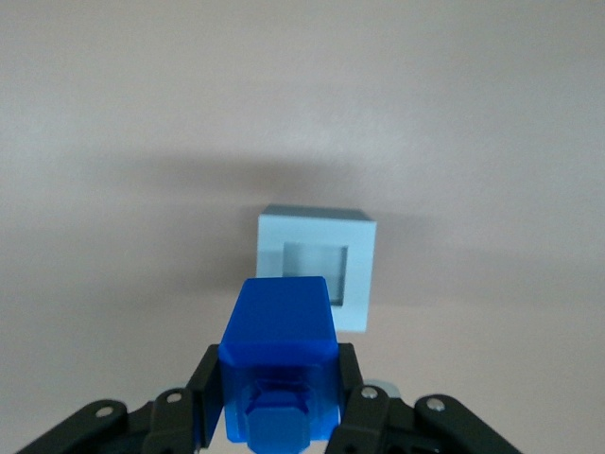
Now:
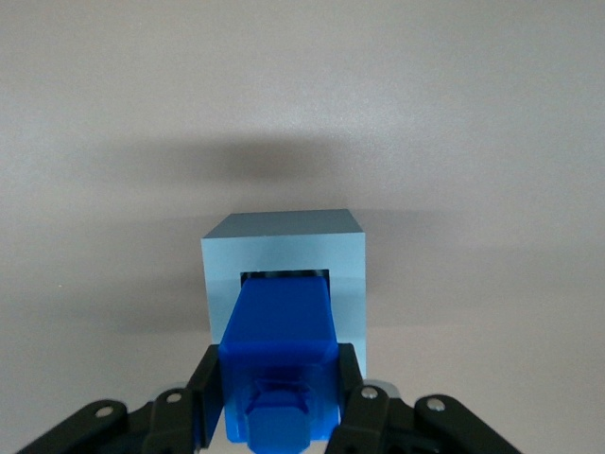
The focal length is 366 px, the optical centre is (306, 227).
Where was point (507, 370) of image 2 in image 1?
[477, 350]
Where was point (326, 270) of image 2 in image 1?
[344, 249]
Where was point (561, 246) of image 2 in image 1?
[523, 252]
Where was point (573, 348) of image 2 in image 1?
[530, 335]
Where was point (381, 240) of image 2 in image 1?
[384, 237]
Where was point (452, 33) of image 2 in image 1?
[447, 84]
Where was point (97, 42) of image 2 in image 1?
[181, 69]
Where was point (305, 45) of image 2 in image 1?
[337, 84]
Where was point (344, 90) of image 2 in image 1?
[364, 119]
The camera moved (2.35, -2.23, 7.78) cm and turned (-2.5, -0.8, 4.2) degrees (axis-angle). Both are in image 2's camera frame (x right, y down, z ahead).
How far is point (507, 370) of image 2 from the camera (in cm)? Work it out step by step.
Match in image 1: (477, 350)
Lens distortion: small
Without the rotation = (477, 350) rotated by (2.5, 0.8, -4.2) degrees = (489, 320)
Disparity in y = 320 − 370 = -50 px
Pixels from centre = 320 − 227 = 93 px
Depth = (focal length × move down − pixels from centre × move ahead) ÷ disparity = (366 × (-2.23) − 93 × 7.78) ÷ (-50) = (-816.18 − 723.54) ÷ (-50) = -1539.72 ÷ (-50) = 30.8 cm
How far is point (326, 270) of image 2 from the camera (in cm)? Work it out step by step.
Match in image 1: (344, 249)
Lens distortion: small
Without the rotation = (344, 249) rotated by (2.5, 0.8, -4.2) degrees = (350, 230)
Disparity in y = 230 − 270 = -40 px
Pixels from centre = 230 − 227 = 3 px
Depth = (focal length × move down − pixels from centre × move ahead) ÷ disparity = (366 × (-2.23) − 3 × 7.78) ÷ (-40) = (-816.18 − 23.34) ÷ (-40) = -839.52 ÷ (-40) = 21.0 cm
